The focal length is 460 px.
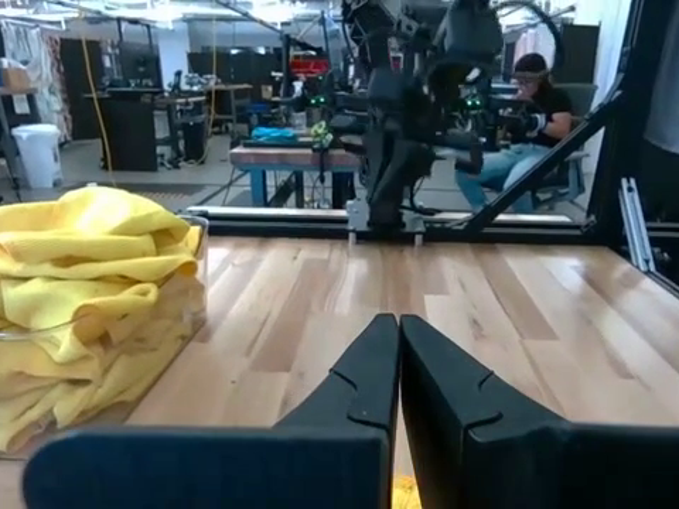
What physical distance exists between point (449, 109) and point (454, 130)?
36mm

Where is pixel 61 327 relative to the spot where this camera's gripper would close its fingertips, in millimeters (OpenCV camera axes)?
(-206, 30, 212)

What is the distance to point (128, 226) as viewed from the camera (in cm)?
38.5

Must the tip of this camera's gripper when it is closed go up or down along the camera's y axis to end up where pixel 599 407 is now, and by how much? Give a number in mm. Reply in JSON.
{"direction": "down", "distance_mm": 106}

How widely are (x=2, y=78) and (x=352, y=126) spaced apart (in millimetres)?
4395

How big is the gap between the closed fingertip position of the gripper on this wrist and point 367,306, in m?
0.436

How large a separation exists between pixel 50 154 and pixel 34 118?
0.383m

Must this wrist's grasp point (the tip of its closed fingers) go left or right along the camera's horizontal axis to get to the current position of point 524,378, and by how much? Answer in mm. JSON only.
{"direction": "right", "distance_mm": 152}

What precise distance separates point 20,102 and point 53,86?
0.321 meters

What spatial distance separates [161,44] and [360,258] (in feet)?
15.326

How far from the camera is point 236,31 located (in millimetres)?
4441

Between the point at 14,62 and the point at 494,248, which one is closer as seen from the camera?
the point at 494,248

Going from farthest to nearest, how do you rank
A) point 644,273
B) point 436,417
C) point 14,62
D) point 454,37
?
1. point 14,62
2. point 644,273
3. point 454,37
4. point 436,417

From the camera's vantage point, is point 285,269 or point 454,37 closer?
point 454,37

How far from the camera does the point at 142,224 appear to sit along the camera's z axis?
0.394 meters

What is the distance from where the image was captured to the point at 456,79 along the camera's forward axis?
1.683 feet

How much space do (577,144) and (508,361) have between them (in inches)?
16.76

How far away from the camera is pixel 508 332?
477 mm

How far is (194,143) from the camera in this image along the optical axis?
16.191 feet

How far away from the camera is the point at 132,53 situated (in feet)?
14.703

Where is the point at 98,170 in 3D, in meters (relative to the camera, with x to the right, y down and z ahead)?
(-2.486, -0.869, 4.831)

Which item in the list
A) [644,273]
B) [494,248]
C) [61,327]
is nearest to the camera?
[61,327]

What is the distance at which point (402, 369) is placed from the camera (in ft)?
0.283

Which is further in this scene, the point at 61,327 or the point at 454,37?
the point at 454,37

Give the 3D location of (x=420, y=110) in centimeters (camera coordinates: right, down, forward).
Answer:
(9.4, -16.4, 52.1)

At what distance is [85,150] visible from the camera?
15.918ft

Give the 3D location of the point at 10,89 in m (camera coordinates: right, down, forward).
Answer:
(-2.635, -1.322, 3.774)
